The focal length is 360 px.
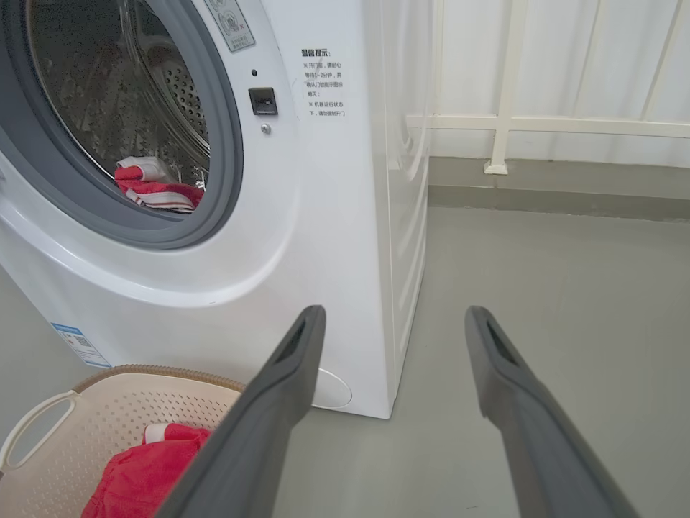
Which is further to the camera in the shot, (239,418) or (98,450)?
(98,450)

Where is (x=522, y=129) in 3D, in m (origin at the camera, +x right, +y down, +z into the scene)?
(0.508, -0.371, 0.968)

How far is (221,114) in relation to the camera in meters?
0.32

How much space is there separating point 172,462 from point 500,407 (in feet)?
1.70

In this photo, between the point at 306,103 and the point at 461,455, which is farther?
the point at 461,455

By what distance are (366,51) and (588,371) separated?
1.949ft

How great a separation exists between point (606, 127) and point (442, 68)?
1.609ft

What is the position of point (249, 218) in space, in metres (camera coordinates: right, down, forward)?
(-0.100, -0.042, 0.386)

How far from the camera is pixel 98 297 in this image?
1.738ft

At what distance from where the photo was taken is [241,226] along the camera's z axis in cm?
39.8

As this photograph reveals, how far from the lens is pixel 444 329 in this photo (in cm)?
67.0

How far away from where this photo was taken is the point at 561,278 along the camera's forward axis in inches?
29.45

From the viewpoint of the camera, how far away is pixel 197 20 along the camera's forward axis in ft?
0.93

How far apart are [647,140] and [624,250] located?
44.0 centimetres

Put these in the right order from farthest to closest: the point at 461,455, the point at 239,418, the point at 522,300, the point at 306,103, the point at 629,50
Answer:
the point at 629,50 > the point at 522,300 > the point at 461,455 > the point at 306,103 > the point at 239,418

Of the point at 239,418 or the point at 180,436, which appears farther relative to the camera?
the point at 180,436

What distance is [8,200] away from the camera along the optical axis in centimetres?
48.0

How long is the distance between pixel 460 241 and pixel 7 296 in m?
1.20

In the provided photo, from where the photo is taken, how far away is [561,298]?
69.8cm

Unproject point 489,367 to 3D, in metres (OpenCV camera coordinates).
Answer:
(0.033, 0.025, 0.079)

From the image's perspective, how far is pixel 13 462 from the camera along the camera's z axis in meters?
0.44

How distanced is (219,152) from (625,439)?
24.81 inches

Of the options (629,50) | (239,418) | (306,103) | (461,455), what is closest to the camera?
(239,418)
